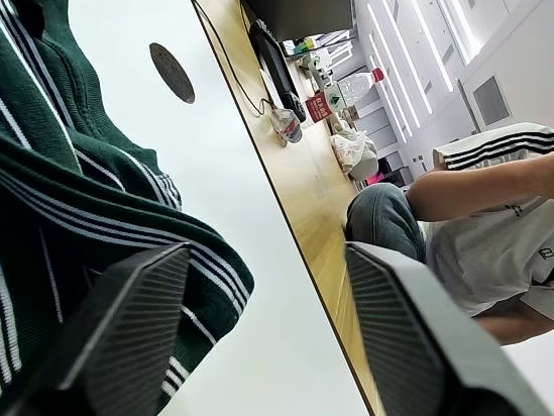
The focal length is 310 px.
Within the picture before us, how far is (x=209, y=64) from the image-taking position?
1.155ft

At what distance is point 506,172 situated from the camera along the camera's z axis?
0.610 metres

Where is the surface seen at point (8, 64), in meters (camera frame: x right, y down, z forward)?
(-0.095, -0.051, 0.110)

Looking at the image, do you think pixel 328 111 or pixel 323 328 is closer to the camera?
pixel 323 328

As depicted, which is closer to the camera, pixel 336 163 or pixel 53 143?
pixel 53 143

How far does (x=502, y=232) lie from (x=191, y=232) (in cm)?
89.2

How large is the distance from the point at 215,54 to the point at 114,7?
17.4 centimetres

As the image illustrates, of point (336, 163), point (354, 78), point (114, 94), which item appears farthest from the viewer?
point (336, 163)

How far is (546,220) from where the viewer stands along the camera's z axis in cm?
73.7

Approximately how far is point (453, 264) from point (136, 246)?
92.5cm

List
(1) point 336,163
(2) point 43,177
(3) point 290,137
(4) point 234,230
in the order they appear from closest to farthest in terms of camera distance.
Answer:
(2) point 43,177 < (4) point 234,230 < (3) point 290,137 < (1) point 336,163

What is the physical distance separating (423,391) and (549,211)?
0.916 metres

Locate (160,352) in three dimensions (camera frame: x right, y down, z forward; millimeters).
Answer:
(-32, 41, 82)

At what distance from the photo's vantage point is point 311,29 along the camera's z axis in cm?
93.3

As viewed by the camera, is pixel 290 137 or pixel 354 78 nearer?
pixel 290 137

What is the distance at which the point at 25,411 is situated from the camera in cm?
4.4

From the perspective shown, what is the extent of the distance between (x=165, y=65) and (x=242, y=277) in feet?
0.673

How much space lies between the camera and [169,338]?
0.290 feet

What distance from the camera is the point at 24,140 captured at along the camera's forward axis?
0.107 metres

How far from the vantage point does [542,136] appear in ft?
2.367

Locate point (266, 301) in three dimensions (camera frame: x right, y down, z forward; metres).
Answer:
(-0.008, 0.076, 0.245)

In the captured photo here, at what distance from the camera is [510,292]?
81.3cm

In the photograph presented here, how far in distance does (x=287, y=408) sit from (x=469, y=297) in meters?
0.849
